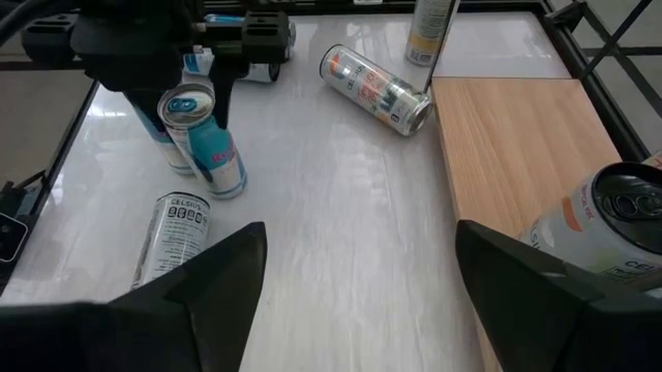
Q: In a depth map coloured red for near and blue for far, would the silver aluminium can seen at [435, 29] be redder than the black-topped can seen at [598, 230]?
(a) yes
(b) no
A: b
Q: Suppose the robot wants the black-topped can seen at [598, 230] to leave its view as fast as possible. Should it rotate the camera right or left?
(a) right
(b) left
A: b
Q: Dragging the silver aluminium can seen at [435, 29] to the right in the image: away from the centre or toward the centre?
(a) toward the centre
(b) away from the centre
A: b
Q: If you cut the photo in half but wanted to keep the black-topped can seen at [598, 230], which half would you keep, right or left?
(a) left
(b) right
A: b
